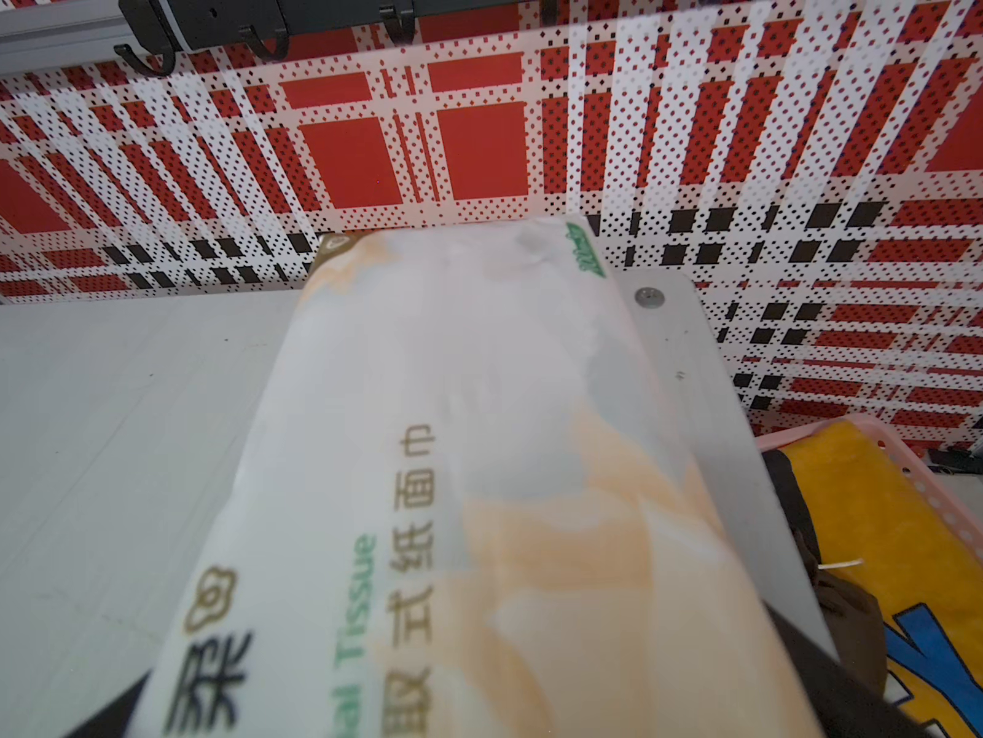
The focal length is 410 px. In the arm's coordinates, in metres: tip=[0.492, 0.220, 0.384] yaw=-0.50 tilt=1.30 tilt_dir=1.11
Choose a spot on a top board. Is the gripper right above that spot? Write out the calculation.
Top board: at (51, 447)
Where the gripper would land: (487, 599)
Offset right in the image: about -0.181 m
Offset up in the image: about 0.065 m
Image right, in the arm's axes = (cos(yaw), sin(yaw)) = (cos(-0.50), sin(-0.50)) = (0.878, -0.479)
Image up, in the arm's axes = (-sin(yaw), cos(yaw)) = (0.479, 0.878)
Move = offset right * image right + offset up * image up = -0.181 * (0.878, -0.479) + 0.065 * (0.479, 0.878) = (-0.128, 0.144) m
New position = tip + move = (0.492, 0.220) + (-0.128, 0.144) = (0.364, 0.364) m
Distance to move = sqrt((-0.128)^2 + 0.144^2) = 0.193 m
Lined up (within 0.02 m)? 0.193 >= 0.02, so no
